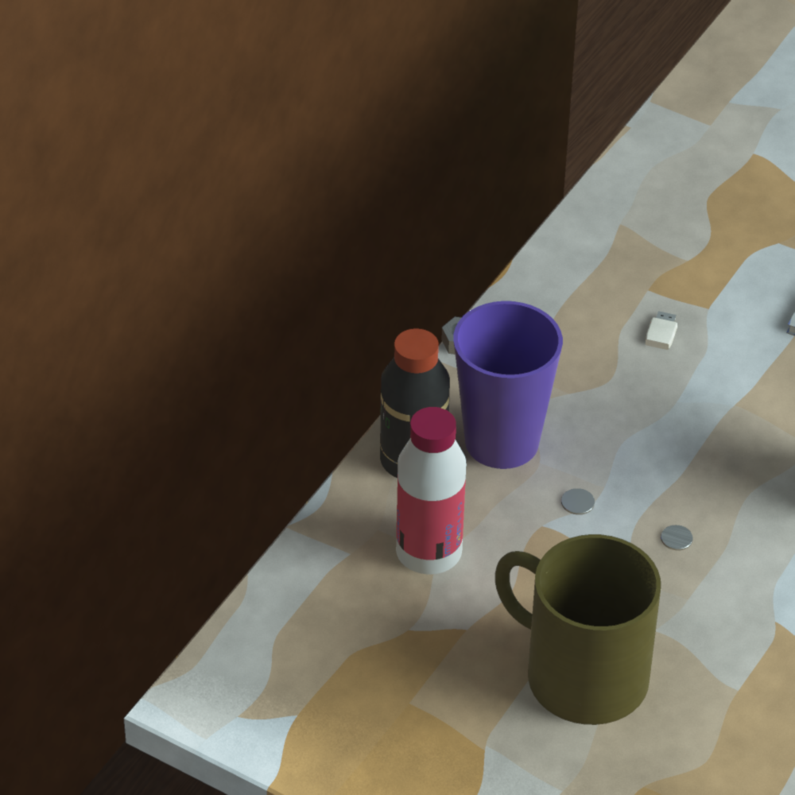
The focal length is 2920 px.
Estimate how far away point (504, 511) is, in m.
2.040
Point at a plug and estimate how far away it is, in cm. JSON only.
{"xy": [661, 331], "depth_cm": 215.8}
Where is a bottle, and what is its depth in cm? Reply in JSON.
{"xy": [431, 494], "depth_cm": 194.1}
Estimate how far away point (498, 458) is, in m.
2.059
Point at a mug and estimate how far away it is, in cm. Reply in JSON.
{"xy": [579, 653], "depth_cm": 186.1}
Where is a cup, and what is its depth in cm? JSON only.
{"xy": [506, 379], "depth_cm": 198.8}
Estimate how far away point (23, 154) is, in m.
2.125
